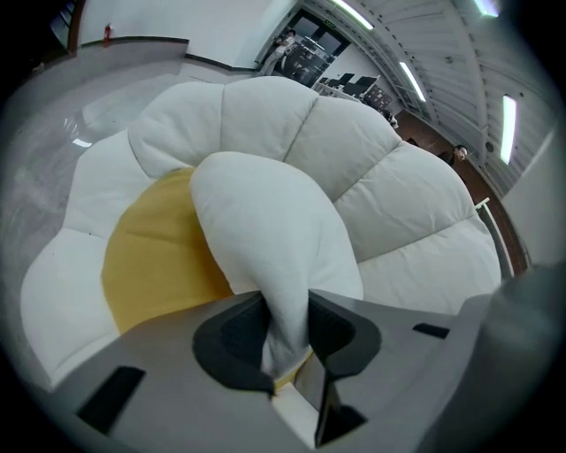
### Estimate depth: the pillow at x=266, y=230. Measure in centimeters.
9.8cm

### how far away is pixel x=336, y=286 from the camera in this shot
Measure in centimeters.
11.7cm

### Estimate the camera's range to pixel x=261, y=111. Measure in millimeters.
207mm

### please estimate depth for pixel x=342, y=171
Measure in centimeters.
25.1cm

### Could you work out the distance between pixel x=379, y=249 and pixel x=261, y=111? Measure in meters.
0.340m

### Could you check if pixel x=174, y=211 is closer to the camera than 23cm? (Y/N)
Y

